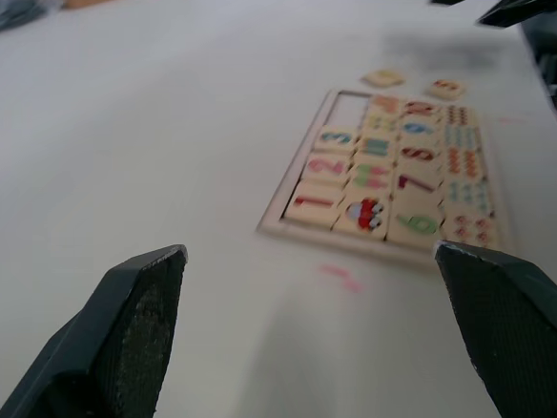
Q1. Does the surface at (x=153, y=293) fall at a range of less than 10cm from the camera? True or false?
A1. True

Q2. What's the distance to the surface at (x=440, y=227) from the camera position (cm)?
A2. 20.0cm

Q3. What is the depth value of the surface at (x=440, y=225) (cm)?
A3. 20.1cm

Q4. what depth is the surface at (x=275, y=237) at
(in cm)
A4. 19.6cm

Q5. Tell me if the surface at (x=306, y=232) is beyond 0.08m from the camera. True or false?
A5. True

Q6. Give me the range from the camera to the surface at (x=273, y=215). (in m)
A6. 0.208m

